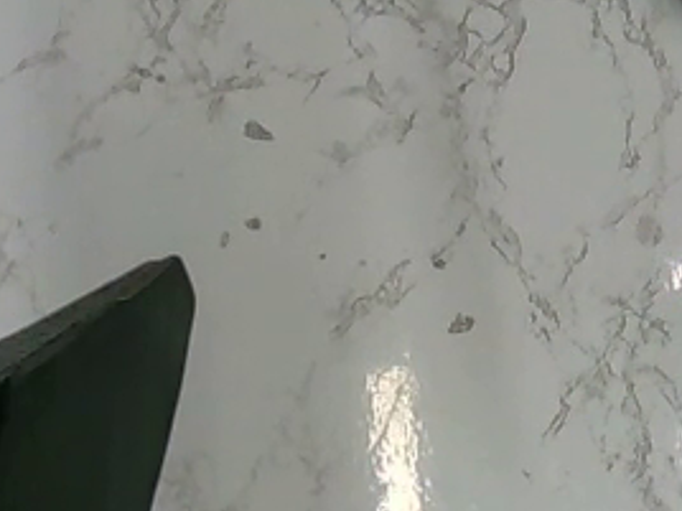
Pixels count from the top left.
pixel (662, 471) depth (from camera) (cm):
39.5
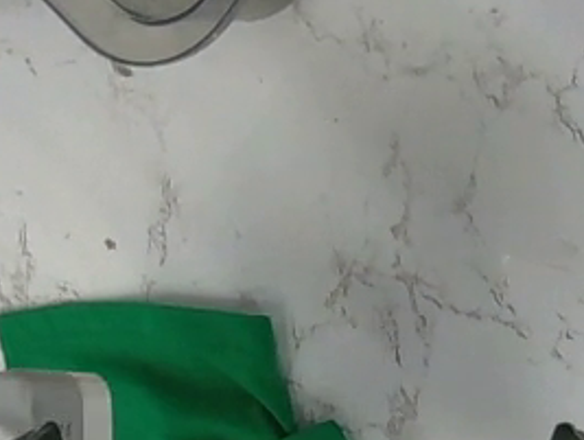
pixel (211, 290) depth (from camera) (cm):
38.6
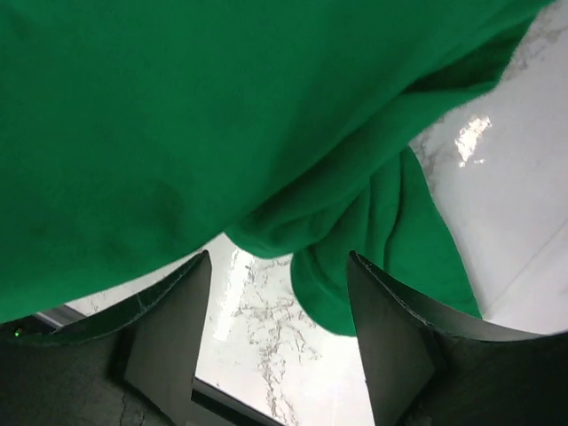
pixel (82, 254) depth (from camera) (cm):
12.9
